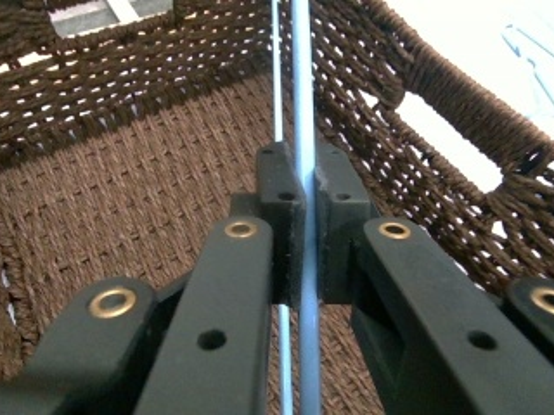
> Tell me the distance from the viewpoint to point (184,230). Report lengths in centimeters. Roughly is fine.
25 cm, roughly.
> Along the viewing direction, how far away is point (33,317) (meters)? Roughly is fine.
0.21 m or so.
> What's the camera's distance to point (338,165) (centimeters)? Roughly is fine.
The camera is 10 cm from point (338,165).
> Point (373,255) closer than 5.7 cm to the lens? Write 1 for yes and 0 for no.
0
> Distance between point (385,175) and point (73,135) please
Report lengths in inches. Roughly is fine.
I'd say 9 in.
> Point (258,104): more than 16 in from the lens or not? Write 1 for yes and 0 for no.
0
